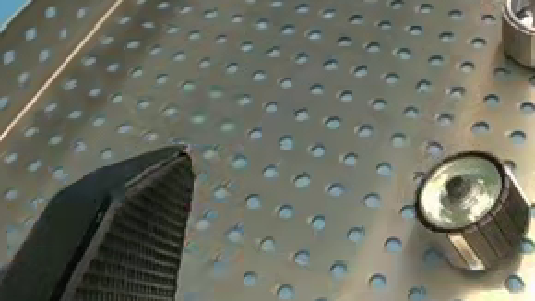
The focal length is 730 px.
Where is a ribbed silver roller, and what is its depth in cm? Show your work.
Pixel: (469, 202)
Edges: (440, 162), (507, 257)
Apparent span = sqrt((507 - 440)^2 + (257 - 162)^2) = 116 px
Actual span: about 4.2 cm
Distance = focal length * actual span / apparent span = 730 * 4.2 / 116 = 26.4 cm
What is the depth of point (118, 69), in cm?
37.1
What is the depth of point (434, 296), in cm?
26.2
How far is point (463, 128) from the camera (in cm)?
30.9
